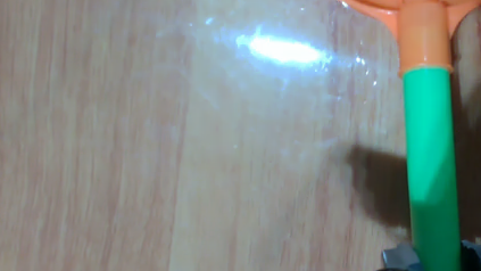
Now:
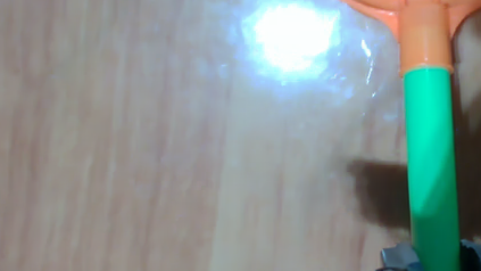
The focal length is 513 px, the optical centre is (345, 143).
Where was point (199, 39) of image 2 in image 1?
[147, 102]
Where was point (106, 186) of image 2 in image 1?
[58, 245]
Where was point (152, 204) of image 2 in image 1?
[105, 264]
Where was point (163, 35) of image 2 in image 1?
[110, 98]
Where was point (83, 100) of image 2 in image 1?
[32, 162]
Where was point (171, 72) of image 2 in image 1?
[119, 135]
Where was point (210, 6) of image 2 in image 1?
[158, 70]
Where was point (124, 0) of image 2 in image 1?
[70, 63]
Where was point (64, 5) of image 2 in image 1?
[10, 67]
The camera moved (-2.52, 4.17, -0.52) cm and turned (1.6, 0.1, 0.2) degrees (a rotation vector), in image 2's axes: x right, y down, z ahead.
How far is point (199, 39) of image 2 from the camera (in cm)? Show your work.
Match in image 1: (147, 102)
Lens distortion: small
With the camera's turn undone = (147, 102) rotated by (-1.6, -0.1, -0.2) degrees = (146, 117)
Disparity in y = 117 - 39 = 78 px
Pixels from centre = 117 - 143 = -26 px
Depth = (focal length * move down - pixels from centre * move ahead) / disparity = (513 * 4.17 - (-26) * (-0.52)) / 78 = (2139.21 - 13.52) / 78 = 2125.69 / 78 = 27.3 cm
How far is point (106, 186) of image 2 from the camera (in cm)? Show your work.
Match in image 1: (58, 245)
Lens distortion: small
With the camera's turn undone = (58, 245) rotated by (-1.6, -0.1, -0.2) degrees = (55, 261)
Disparity in y = 261 - 186 = 75 px
Pixels from centre = 261 - 143 = 118 px
Depth = (focal length * move down - pixels from centre * move ahead) / disparity = (513 * 4.17 - 118 * (-0.52)) / 75 = (2139.21 - (-61.36)) / 75 = 2200.57 / 75 = 29.3 cm
